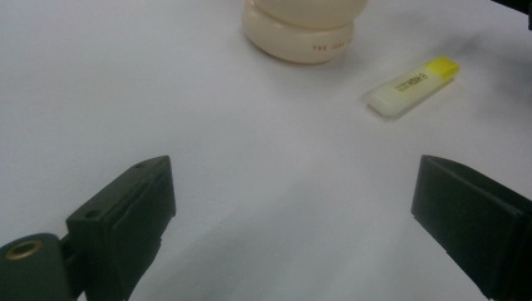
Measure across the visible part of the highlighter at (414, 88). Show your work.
True span ≈ 2.6 cm
Endpoints: (406, 73), (421, 99)
Span in pixels = √((421 - 406)² + (99 - 73)²) = 30 px
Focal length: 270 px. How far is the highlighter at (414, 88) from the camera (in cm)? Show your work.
Distance = focal length × true span / span in pixels = 270 × 2.6 / 30 = 23.4 cm
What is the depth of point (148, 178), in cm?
7.7
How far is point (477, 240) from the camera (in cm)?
6.9
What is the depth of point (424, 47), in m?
0.30
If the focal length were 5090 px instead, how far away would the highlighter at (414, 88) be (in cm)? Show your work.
Distance = focal length × true span / span in pixels = 5090 × 2.6 / 30 = 441.1 cm
